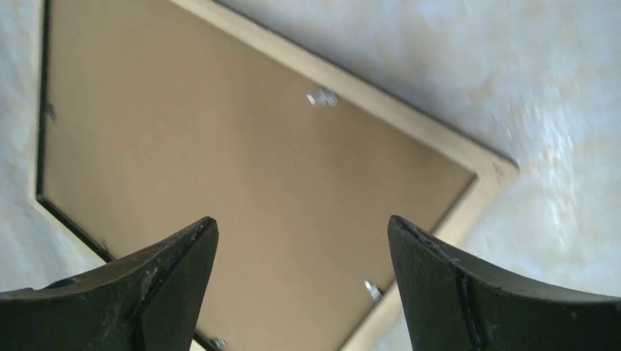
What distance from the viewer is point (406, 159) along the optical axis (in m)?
0.220

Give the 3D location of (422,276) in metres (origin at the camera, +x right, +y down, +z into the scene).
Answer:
(0.037, 0.033, 0.104)

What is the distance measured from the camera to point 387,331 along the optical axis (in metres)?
0.263

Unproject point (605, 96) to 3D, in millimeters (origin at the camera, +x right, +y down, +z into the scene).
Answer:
(159, -44, 169)

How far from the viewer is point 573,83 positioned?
0.567 feet

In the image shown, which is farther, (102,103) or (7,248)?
(7,248)

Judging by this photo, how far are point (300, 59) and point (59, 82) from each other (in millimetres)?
303

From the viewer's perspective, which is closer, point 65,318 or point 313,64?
point 65,318

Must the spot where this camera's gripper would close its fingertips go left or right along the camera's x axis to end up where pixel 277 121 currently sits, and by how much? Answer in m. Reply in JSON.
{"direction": "left", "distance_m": 0.022}

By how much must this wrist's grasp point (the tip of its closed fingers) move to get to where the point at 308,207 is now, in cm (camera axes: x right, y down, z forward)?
(0.2, 0.4, 11.3)

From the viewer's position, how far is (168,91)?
0.958 feet

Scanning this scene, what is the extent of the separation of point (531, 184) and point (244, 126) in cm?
21.1

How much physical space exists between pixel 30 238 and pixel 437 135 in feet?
1.963

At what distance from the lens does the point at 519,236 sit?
20.4 cm

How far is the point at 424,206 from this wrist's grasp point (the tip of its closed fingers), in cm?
11.2

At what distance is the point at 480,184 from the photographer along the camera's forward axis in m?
0.205

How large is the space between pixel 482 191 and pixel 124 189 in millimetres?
357

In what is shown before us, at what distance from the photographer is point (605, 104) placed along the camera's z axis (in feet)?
0.557

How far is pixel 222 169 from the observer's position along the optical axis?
0.289m

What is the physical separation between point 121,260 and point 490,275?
3.96 inches

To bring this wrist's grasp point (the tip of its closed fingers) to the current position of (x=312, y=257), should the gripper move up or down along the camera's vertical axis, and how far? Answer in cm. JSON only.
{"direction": "down", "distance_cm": 4.9}

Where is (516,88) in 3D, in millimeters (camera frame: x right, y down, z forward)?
(121, -53, 184)

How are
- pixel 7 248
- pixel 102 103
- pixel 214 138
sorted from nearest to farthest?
pixel 214 138 < pixel 102 103 < pixel 7 248

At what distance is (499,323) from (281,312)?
0.886 ft

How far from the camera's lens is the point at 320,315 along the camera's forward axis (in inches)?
11.27

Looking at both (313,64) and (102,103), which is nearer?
(313,64)

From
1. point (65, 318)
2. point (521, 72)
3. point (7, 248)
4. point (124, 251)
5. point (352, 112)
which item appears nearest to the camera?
point (65, 318)
